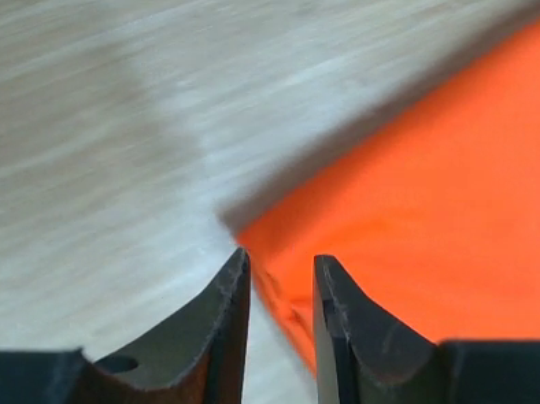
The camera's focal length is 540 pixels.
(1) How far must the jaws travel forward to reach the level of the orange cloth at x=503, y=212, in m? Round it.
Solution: 0.08 m
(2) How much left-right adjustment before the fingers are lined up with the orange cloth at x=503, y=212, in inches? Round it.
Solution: right: 4 in
